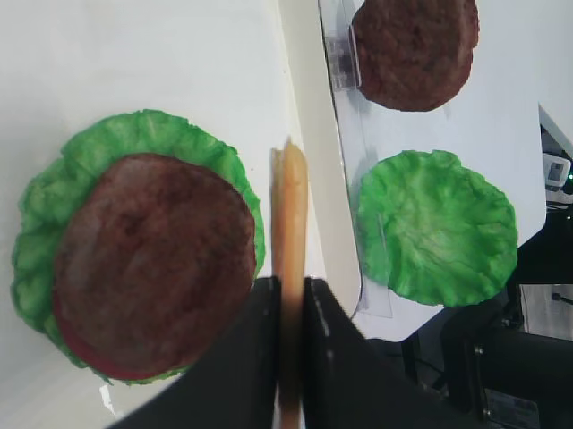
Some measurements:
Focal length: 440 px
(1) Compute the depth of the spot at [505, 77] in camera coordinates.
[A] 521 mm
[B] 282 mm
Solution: [A] 521 mm
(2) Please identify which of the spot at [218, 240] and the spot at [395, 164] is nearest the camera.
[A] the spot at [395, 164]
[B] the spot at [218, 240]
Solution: [B] the spot at [218, 240]
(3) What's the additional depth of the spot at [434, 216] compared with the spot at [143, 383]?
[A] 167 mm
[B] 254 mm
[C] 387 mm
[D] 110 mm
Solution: [D] 110 mm
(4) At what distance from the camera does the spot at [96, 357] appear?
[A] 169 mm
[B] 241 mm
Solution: [A] 169 mm
